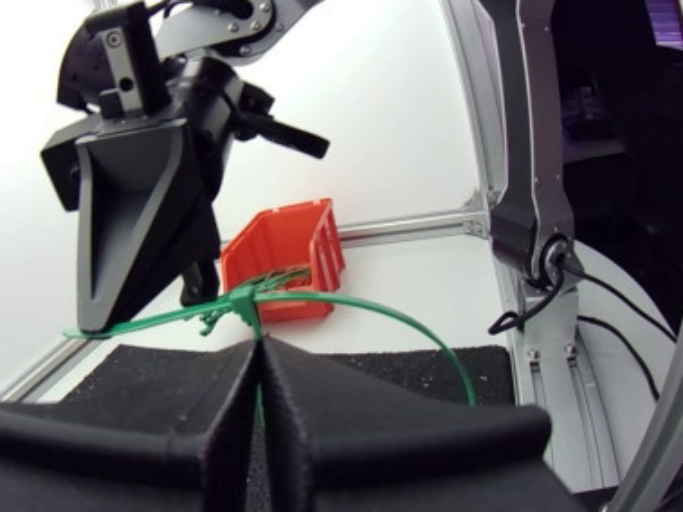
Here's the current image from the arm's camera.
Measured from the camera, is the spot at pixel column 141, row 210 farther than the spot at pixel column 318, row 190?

No

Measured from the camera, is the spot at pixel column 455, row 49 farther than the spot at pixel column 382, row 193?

No

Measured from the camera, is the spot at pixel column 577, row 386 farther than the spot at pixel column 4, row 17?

No

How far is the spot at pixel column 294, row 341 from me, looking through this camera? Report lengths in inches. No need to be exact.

22

